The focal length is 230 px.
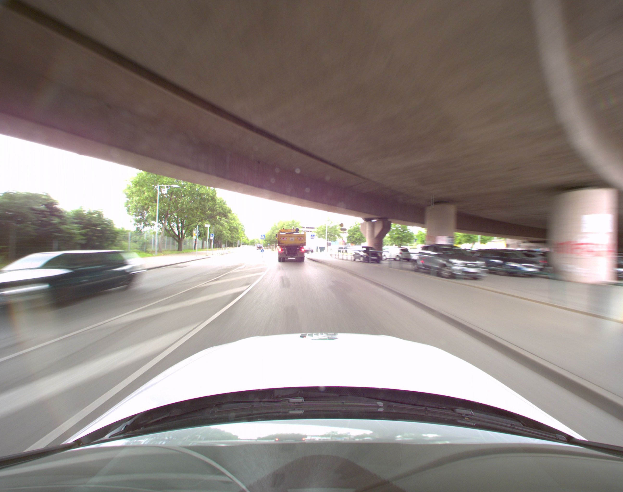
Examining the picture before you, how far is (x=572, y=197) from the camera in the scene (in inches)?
447

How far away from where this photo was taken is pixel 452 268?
986 cm

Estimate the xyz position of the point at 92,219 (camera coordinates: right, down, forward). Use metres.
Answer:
(-17.33, -1.89, 18.08)

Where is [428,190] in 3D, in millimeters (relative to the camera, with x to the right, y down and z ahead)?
(7444, -3534, 15379)

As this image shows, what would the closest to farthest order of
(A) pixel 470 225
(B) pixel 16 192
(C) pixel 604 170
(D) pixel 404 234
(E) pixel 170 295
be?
1. (E) pixel 170 295
2. (C) pixel 604 170
3. (B) pixel 16 192
4. (A) pixel 470 225
5. (D) pixel 404 234

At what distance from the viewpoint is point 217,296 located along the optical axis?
710 centimetres

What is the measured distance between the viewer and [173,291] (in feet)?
26.3

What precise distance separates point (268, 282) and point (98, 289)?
17.1 feet

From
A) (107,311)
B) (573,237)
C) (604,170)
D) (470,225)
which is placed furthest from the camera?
(470,225)

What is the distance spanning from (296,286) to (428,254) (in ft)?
21.5

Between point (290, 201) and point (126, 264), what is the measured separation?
1482 centimetres

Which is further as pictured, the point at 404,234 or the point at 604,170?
the point at 404,234

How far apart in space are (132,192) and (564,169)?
120 ft

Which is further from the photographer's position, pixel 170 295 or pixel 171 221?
pixel 171 221

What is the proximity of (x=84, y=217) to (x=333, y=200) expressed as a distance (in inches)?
786

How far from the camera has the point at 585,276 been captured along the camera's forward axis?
1097 cm

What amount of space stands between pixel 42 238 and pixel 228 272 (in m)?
12.8

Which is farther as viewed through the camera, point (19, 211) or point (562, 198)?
point (19, 211)

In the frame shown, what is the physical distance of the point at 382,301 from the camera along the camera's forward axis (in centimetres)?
625

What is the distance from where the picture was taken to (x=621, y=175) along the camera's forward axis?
1160cm

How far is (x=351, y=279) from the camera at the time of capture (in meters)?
10.3

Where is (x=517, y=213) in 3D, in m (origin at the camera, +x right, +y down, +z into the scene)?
(17.43, -2.68, 20.15)

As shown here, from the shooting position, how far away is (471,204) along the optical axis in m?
18.2
